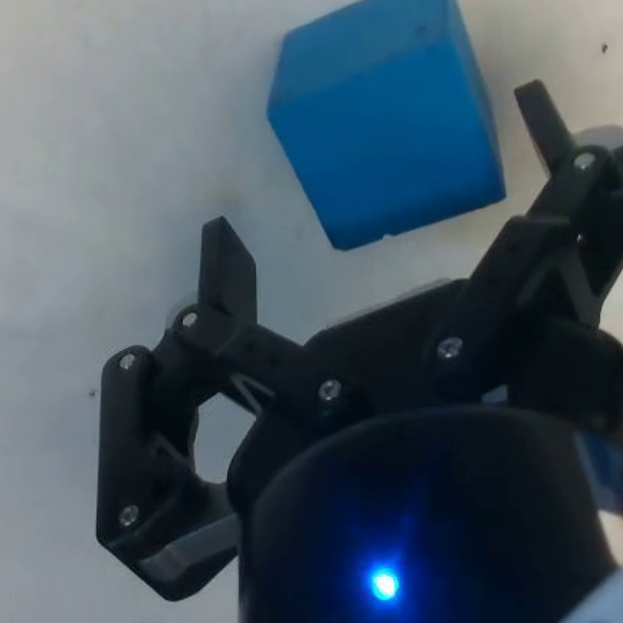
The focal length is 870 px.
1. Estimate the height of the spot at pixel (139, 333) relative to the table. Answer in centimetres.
roughly 0.0 cm
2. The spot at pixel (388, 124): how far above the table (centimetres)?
roughly 5.2 cm
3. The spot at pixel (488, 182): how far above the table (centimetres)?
roughly 5.3 cm
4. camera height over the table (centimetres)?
roughly 25.4 cm
